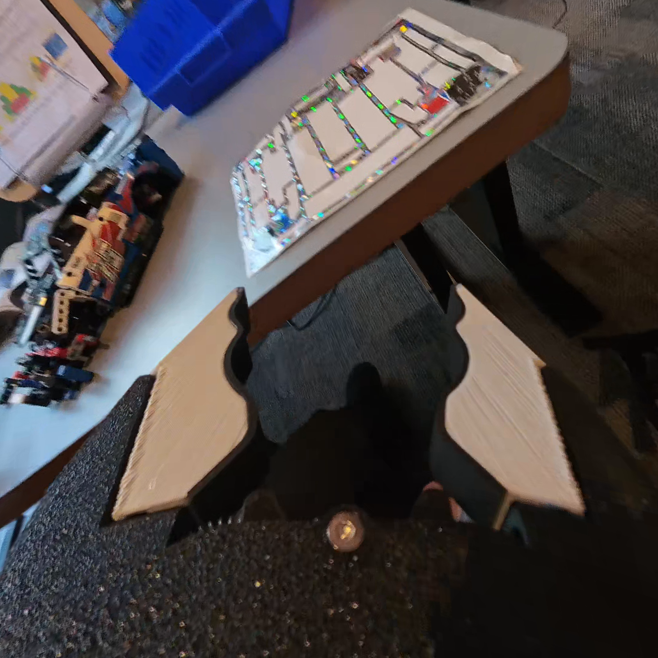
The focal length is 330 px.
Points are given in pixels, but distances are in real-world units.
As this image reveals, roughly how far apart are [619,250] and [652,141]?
31.2cm

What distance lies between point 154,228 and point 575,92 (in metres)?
1.203

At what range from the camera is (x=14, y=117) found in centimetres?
57.4

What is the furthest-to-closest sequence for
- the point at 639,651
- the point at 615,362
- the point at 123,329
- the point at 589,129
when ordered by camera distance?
1. the point at 589,129
2. the point at 615,362
3. the point at 123,329
4. the point at 639,651

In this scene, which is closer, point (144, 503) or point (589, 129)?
point (144, 503)

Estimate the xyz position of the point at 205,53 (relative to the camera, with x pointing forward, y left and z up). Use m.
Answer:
(0.403, 0.148, 0.338)

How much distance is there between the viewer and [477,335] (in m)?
0.100

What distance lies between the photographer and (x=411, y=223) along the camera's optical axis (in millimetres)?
202

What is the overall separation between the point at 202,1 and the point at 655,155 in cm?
101.1

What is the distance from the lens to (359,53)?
27.4cm

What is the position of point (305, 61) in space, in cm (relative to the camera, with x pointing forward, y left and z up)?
(33.5, 2.2, 27.7)

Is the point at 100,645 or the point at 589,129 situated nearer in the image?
the point at 100,645

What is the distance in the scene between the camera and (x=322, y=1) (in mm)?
380

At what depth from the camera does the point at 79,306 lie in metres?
0.326

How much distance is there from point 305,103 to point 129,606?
337 mm

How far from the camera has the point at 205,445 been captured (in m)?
0.071

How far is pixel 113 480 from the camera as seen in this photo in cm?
6.6

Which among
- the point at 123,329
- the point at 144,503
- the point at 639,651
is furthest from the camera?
the point at 123,329

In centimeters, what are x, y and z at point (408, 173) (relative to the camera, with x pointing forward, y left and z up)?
(18.4, -4.6, 8.9)

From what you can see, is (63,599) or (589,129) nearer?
(63,599)

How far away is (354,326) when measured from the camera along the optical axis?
1033 millimetres

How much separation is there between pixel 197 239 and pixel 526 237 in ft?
2.734

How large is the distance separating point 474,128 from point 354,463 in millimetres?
304
